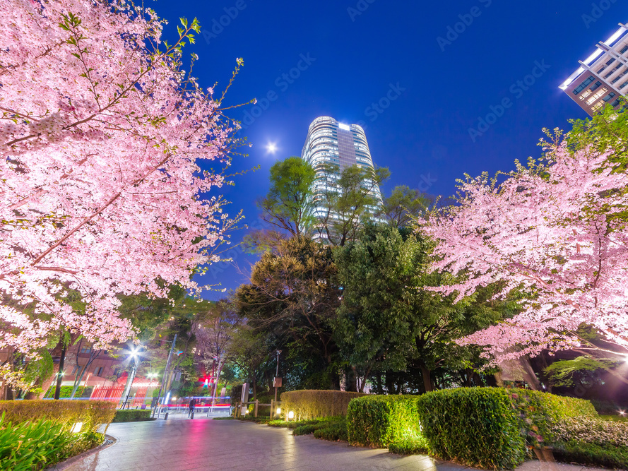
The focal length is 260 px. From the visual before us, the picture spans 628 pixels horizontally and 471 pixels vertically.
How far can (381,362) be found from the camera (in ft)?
39.7

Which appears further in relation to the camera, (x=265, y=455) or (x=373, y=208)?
(x=373, y=208)

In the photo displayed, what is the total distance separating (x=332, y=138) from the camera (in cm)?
7766

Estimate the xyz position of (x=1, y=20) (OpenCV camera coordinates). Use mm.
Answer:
(-3574, -2459, 2999)

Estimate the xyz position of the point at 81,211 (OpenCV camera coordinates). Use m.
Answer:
(-4.17, -0.43, 4.69)

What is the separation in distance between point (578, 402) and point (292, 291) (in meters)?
12.8

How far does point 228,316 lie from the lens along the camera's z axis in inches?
928

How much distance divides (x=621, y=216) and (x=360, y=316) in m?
9.61

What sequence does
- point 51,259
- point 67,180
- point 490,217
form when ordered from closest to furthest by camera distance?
point 67,180
point 51,259
point 490,217

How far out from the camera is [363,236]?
572 inches

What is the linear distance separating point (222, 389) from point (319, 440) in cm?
3300

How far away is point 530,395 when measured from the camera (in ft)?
19.4

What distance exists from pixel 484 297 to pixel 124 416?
76.1 ft

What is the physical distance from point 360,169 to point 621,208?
49.4 feet

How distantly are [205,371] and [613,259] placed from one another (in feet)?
135

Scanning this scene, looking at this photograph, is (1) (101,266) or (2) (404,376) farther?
(2) (404,376)

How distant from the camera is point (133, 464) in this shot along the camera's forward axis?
16.7 ft

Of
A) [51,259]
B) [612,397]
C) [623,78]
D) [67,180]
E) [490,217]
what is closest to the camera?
[67,180]

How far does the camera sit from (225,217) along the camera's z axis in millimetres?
6452

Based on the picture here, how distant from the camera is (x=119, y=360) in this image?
128 feet

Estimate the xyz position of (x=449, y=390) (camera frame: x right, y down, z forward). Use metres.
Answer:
(3.07, 3.50, 5.88)

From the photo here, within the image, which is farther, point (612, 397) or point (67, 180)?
point (612, 397)

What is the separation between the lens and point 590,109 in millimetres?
53485
